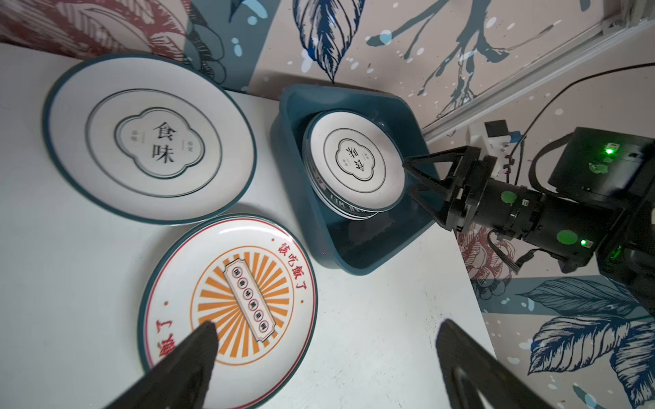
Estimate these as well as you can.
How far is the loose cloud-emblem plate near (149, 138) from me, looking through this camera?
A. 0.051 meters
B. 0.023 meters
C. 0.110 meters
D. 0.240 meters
D. 0.240 meters

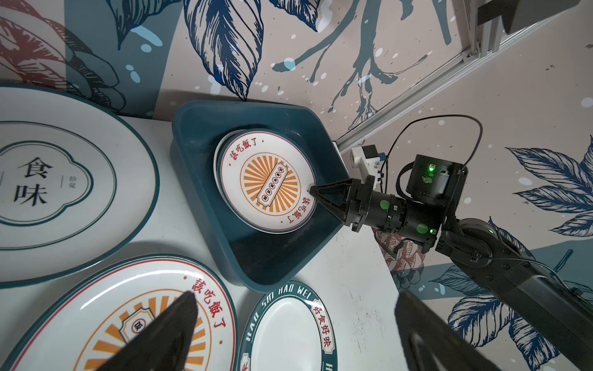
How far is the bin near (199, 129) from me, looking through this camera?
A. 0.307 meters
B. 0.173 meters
A. 0.307 meters

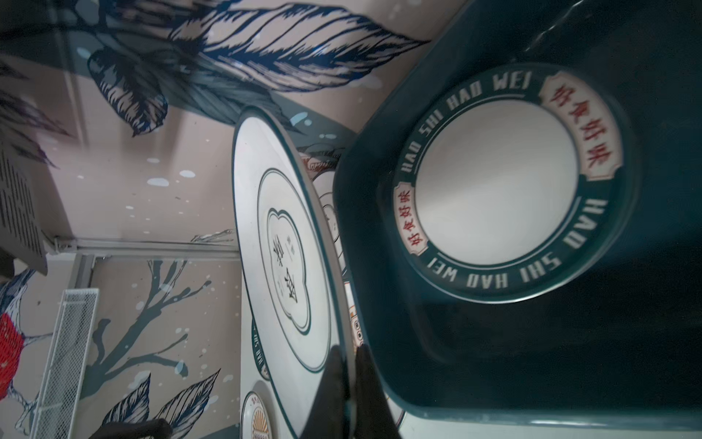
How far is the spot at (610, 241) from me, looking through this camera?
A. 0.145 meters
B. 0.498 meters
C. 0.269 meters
A. 0.145 meters

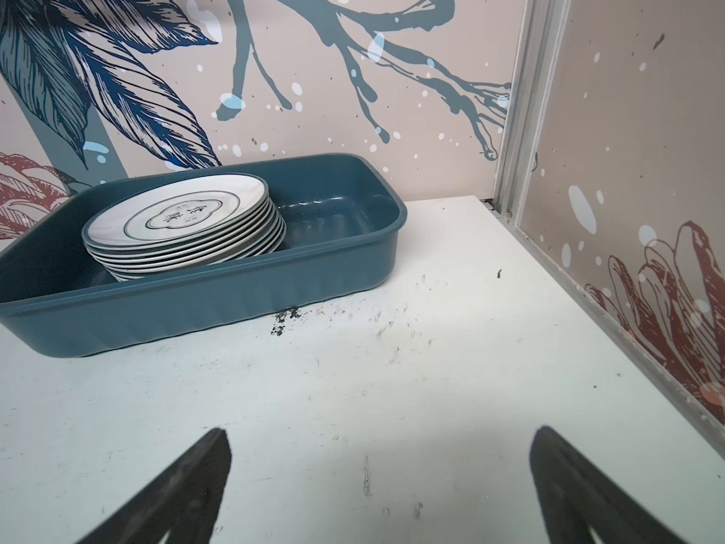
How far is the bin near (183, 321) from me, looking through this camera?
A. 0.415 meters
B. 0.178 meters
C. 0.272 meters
C. 0.272 meters

